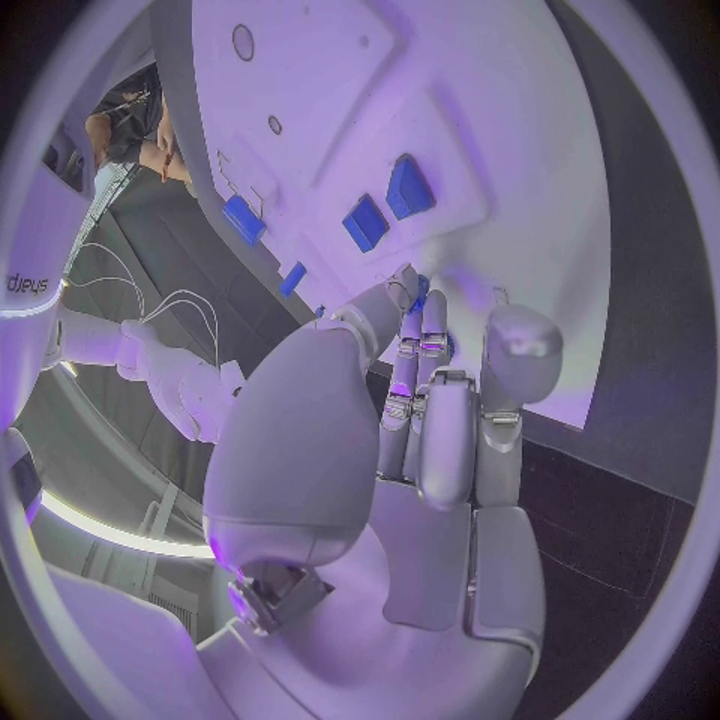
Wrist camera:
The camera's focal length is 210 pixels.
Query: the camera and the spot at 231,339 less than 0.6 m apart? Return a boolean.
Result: false
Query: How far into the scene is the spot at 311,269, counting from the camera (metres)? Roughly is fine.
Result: Somewhere near 0.25 m.
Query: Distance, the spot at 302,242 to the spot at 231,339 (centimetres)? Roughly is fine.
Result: I get 113 cm.
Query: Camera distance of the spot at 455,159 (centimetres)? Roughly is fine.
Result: It's 6 cm away.
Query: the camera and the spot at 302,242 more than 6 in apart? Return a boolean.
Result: true
